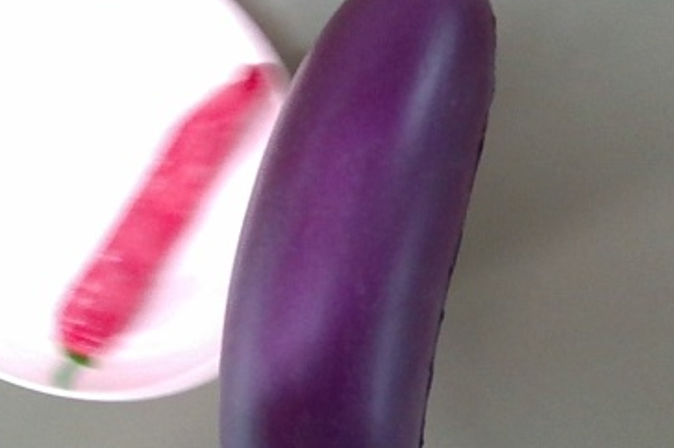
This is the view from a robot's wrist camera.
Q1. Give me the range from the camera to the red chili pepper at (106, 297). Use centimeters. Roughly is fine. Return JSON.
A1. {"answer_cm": 30}

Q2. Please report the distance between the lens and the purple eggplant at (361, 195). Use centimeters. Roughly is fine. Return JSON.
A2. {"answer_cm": 10}

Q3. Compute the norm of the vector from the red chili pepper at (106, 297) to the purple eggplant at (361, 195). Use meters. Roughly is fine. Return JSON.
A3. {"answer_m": 0.23}

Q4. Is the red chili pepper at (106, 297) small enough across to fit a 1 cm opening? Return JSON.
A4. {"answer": false}

